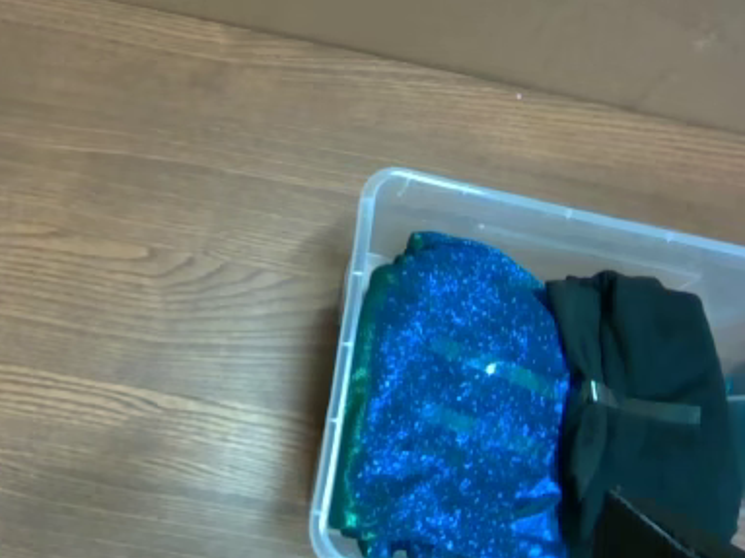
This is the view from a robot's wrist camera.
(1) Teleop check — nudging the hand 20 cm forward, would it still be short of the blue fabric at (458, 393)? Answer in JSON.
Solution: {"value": true}
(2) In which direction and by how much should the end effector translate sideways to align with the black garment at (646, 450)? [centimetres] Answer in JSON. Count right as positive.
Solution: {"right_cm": 24.2}
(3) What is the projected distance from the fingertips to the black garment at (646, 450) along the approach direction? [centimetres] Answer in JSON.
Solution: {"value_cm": 26.1}
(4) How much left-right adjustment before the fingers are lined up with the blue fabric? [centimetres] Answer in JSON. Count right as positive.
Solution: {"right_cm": 11.5}
